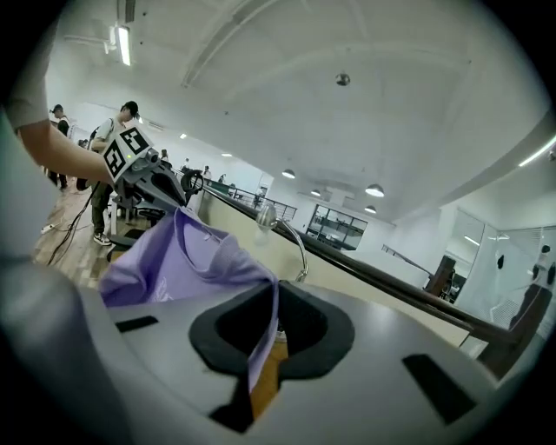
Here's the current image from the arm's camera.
The surface at (355, 115) and the surface at (210, 222) are 11.1 ft apart.
The camera is separated from the surface at (210, 222) by 3.1 ft.
The distance from the camera to the surface at (364, 107) is 6.1 ft.
The straight-line distance between the surface at (246, 112) and the surface at (364, 107) is 10.4 ft.
